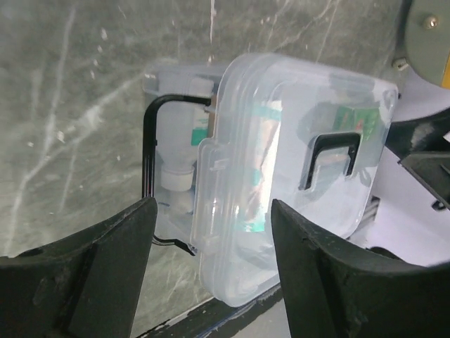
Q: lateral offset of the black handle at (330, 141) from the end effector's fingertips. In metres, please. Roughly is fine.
0.08 to the right

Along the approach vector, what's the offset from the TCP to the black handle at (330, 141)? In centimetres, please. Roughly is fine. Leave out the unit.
7

